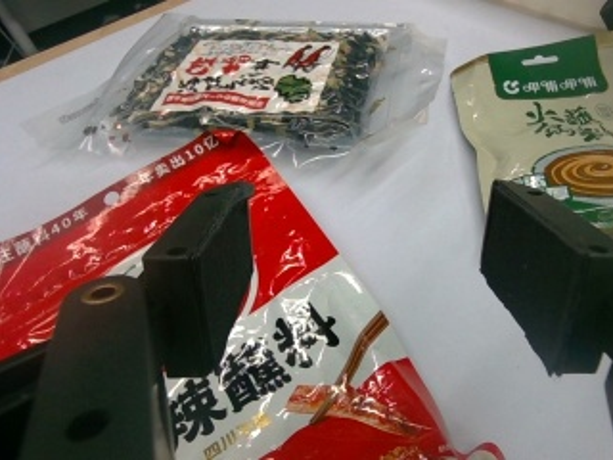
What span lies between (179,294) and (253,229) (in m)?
0.138

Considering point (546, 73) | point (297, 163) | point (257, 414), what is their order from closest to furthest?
point (257, 414) < point (297, 163) < point (546, 73)

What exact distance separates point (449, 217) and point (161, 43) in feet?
0.944

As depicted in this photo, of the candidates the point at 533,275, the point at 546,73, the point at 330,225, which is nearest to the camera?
the point at 533,275

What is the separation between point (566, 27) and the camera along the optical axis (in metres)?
0.331

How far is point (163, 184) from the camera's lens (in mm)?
228

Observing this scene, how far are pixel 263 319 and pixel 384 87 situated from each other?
18.1cm

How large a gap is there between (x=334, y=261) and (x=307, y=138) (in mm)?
88

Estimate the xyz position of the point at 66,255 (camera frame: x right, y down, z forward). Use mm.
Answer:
(-118, 13, 215)

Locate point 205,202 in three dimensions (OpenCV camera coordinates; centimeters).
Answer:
(-2.3, -0.7, 10.0)

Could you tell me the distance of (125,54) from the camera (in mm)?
390

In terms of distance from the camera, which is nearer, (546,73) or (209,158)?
(209,158)

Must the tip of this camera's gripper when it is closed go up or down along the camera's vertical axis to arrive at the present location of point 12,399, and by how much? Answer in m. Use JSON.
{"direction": "down", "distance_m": 0.031}

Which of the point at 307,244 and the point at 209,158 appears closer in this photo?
the point at 307,244

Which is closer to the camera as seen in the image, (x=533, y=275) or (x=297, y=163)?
(x=533, y=275)

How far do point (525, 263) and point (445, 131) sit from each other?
202 millimetres

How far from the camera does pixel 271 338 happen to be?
186 mm

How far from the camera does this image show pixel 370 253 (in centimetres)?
21.6

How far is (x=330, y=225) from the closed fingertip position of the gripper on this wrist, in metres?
0.125

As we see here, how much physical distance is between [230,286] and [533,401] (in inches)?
5.47

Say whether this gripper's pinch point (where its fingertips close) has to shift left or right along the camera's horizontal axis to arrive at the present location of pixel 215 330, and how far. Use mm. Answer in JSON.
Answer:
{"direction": "left", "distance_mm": 32}

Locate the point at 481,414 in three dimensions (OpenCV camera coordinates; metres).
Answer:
(0.070, 0.074, 0.160)

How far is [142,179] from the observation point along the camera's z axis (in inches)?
9.04

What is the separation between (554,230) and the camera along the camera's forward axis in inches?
3.05

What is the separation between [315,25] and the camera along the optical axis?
357mm

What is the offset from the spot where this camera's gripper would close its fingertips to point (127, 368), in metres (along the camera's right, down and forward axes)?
(-0.039, 0.024, -0.046)

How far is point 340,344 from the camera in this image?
0.177 metres
